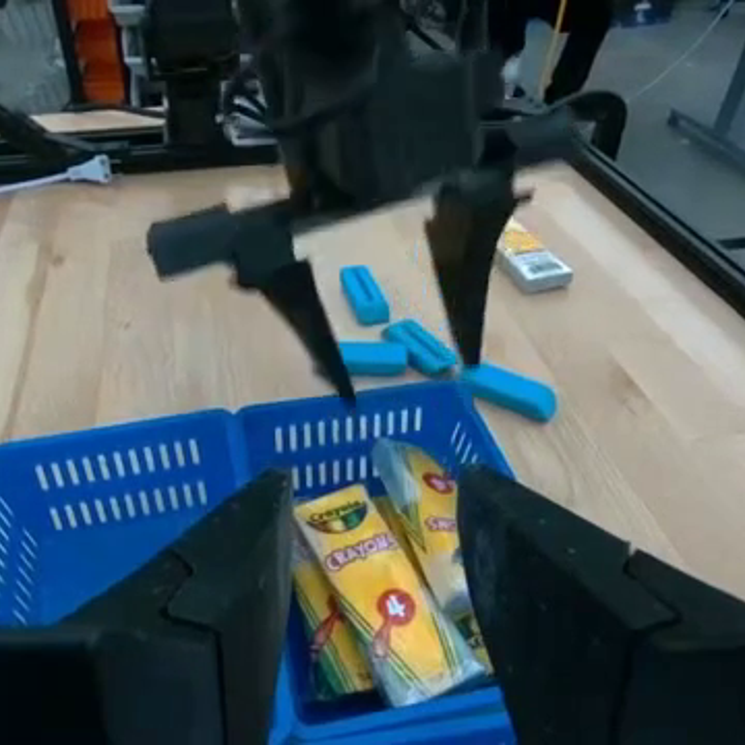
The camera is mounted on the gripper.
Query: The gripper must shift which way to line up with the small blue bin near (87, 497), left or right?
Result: left
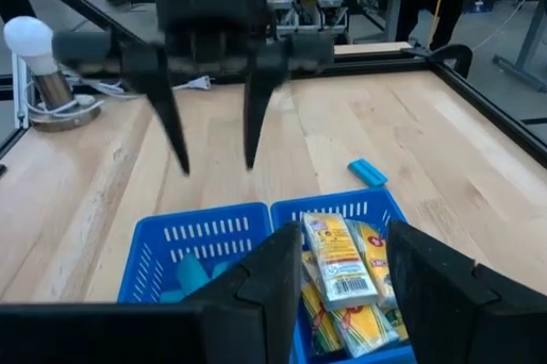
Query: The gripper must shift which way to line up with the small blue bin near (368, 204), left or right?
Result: right
